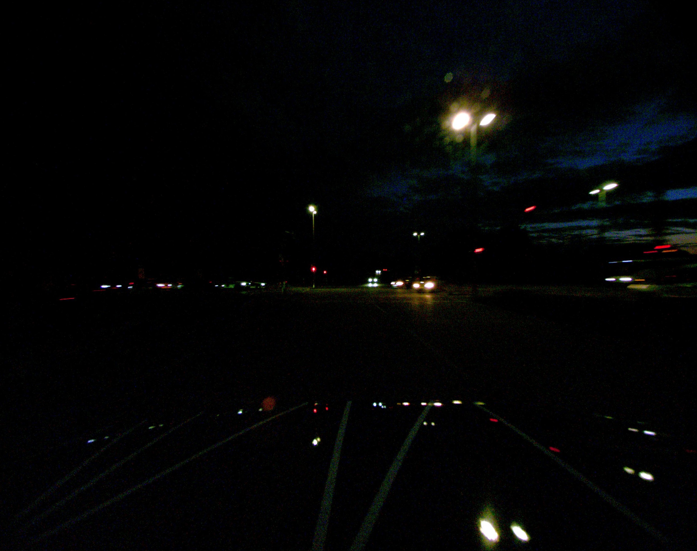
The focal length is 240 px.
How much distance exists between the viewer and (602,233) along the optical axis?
2813 centimetres

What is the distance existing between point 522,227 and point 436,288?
43.3m

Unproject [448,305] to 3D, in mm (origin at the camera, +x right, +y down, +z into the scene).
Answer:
(5176, 1440, 12905)

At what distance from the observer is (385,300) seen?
1621 centimetres

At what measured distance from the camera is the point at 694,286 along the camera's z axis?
335 inches

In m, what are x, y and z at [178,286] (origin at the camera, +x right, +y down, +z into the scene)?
(-20.92, 1.01, 29.85)

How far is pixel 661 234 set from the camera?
649 inches

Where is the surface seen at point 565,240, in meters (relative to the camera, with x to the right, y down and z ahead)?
(29.24, -5.11, 33.27)

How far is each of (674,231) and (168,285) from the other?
4294 centimetres

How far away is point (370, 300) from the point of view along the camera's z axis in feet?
53.4

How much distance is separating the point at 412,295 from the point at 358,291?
8.24 metres

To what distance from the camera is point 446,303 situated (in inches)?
537

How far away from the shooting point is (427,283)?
22459mm

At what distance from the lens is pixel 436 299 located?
54.5ft

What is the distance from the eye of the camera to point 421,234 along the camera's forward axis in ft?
166
